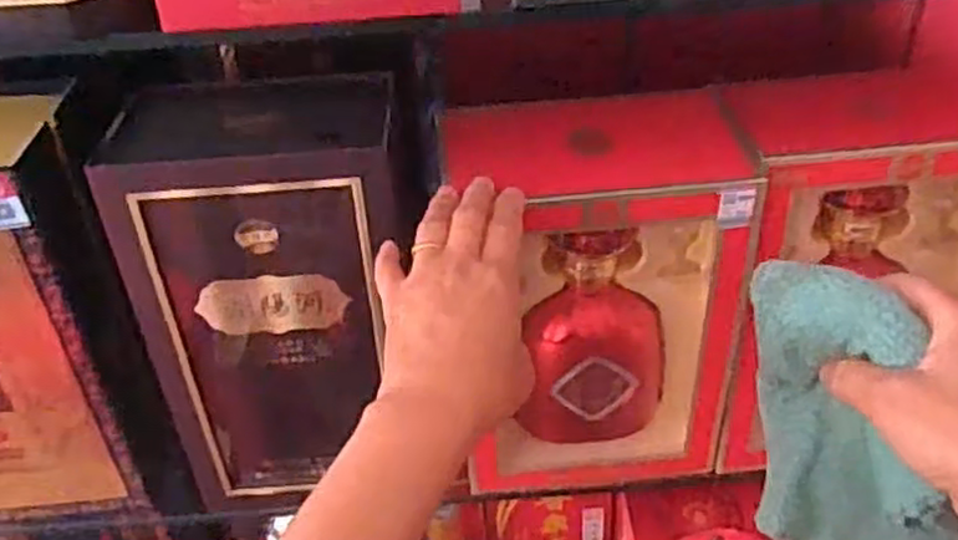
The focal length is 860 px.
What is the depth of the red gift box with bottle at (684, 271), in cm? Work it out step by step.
Edge pixels: (603, 97), (603, 485)
True size ~ 26.2 cm
Size in pixels = 485 - 97 = 388 px
Depth = focal length * true size / size in pixels = 860 * 26.2 / 388 = 58.1 cm
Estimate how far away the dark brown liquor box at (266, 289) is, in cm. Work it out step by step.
Edge pixels: (239, 83), (239, 506)
True size ~ 28.5 cm
Size in pixels = 506 - 83 = 423 px
Depth = focal length * true size / size in pixels = 860 * 28.5 / 423 = 57.9 cm
